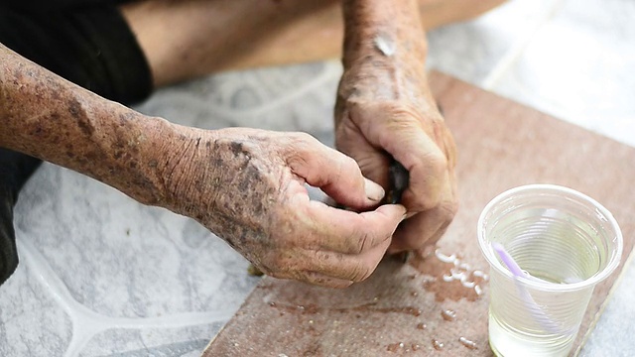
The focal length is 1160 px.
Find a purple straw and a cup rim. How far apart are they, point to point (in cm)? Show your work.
Purple straw: pixel (526, 294), depth ≈ 59.7 cm
Cup rim: pixel (549, 285), depth ≈ 58.4 cm
Difference in the image plane ≈ 1.1 cm
Depth difference = 59.7 − 58.4 = 1.3 cm
Total distance = √(difference in the image plane² + depth difference²) = √(1.1² + 1.3²) = 1.7 cm
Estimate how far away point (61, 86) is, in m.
0.615
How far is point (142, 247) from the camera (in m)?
0.760
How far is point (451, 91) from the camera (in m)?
0.830
